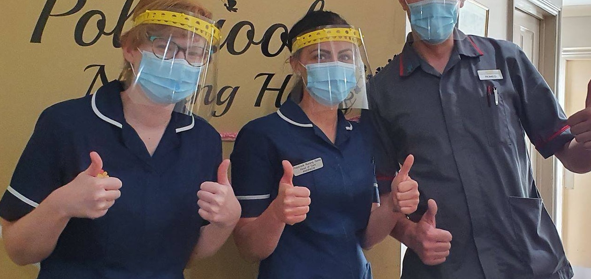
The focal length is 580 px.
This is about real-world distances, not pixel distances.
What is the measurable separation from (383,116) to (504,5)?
1899 millimetres

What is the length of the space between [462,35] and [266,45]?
2.11 feet

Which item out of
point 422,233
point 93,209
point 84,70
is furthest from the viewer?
point 84,70

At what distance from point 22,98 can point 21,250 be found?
590 mm

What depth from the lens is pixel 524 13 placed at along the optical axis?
345cm

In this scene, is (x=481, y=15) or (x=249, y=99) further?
(x=481, y=15)

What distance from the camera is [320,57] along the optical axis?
132 centimetres

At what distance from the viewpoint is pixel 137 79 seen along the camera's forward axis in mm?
1153

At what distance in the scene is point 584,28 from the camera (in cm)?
551

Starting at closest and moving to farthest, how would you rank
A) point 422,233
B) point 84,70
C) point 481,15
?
point 422,233, point 84,70, point 481,15

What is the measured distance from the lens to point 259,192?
131cm

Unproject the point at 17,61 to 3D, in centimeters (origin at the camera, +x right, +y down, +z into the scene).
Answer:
(-71, -20, 156)

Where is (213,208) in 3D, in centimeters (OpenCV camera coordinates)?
(-15, 13, 113)

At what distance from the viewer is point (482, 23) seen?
2596 mm

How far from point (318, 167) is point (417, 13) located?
43 centimetres

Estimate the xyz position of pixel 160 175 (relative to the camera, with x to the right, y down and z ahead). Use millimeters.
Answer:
(-264, 70, 1182)

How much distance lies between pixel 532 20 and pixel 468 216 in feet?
8.87

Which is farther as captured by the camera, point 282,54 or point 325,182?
point 282,54

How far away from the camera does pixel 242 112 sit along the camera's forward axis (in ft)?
5.93

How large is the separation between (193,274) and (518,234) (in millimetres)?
930

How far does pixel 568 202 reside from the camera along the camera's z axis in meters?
5.59

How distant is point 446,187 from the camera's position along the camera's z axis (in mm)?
1327

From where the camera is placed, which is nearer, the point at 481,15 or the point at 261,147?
the point at 261,147
